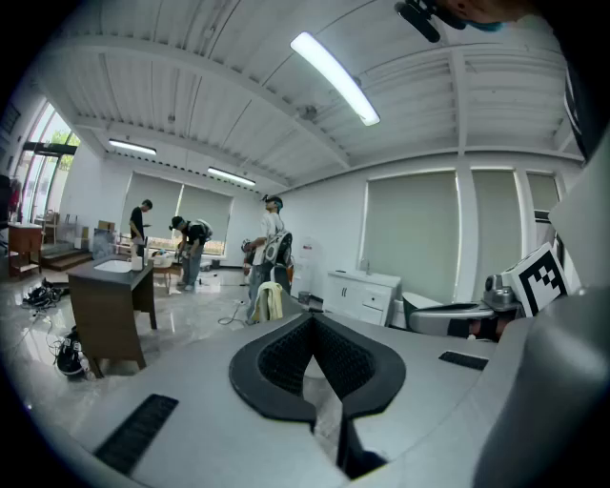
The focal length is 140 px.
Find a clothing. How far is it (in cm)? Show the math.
Location: (271, 299)
Endpoints: (256, 301), (281, 301)
Size in pixels = 281 - 256 = 25 px
Actual size ≈ 15.7 cm
Distance from the camera = focal length × actual size / size in pixels = 140 × 15.7 / 25 = 87.9 cm
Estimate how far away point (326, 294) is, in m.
2.12
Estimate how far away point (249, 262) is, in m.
3.79
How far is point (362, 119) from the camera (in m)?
1.22
